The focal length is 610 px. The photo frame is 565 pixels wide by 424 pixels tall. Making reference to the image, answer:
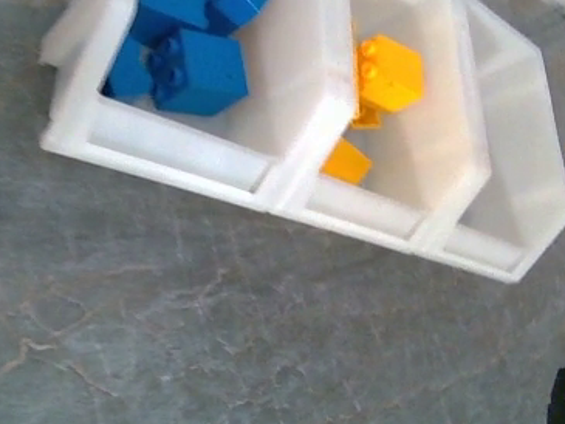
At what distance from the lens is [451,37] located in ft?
1.292

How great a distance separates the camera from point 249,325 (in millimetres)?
321

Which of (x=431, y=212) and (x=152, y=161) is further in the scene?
(x=431, y=212)

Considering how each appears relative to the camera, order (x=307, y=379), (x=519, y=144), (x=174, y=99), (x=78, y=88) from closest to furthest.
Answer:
(x=78, y=88)
(x=174, y=99)
(x=307, y=379)
(x=519, y=144)

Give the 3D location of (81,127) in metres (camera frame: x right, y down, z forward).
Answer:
(-0.080, -0.034, 0.236)

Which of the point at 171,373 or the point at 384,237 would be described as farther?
the point at 384,237

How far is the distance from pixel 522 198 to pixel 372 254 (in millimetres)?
141

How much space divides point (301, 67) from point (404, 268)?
0.592ft

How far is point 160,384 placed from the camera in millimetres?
277

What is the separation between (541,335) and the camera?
0.531 m

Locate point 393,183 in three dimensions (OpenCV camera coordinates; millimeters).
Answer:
(72, -19, 403)

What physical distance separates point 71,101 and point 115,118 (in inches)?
0.78

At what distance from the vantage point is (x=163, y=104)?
30.5 cm

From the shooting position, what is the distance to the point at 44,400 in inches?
9.45

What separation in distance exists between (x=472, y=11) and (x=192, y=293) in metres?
0.280

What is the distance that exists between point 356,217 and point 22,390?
0.192 meters

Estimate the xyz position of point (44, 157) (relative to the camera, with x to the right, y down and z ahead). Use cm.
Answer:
(-10.6, -2.4, 26.4)

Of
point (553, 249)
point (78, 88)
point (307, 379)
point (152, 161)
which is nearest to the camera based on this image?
point (78, 88)

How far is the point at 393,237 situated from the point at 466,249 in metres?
0.073

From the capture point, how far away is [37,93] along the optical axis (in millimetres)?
269

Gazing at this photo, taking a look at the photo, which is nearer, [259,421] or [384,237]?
[259,421]

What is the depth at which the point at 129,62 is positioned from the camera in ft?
0.879

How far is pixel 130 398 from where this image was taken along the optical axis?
0.266 meters
